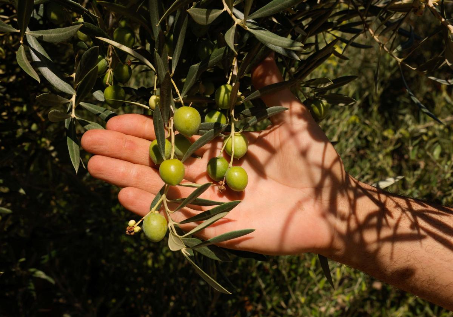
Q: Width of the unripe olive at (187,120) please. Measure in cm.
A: Approx. 1.9 cm
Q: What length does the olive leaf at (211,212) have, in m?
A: Approx. 0.046 m
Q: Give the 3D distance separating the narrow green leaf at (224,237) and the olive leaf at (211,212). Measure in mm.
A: Approx. 24 mm
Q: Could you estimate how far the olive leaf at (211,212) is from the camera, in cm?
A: Approx. 34.2 cm
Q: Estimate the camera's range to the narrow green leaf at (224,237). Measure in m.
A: Approx. 0.327 m
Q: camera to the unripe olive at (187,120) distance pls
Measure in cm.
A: Approx. 32.0 cm
